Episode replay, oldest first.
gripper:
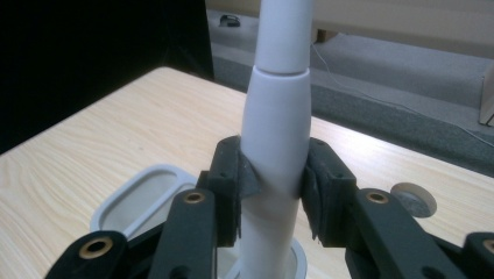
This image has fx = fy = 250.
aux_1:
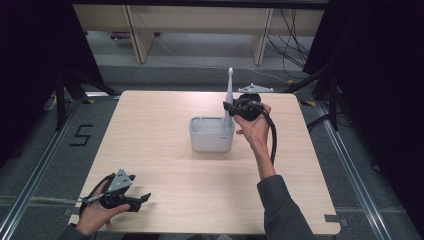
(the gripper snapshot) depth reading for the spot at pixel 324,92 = 161.8 cm.
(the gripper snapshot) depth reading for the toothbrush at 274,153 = 8.4 cm.
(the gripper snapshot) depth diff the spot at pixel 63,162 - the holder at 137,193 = 17.9 cm.
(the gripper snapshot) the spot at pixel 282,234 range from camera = 10.1 cm.
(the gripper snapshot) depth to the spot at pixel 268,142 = 8.3 cm.
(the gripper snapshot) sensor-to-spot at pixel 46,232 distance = 30.2 cm.
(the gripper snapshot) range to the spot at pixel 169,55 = 123.1 cm.
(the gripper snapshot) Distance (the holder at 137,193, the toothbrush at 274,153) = 16.3 cm.
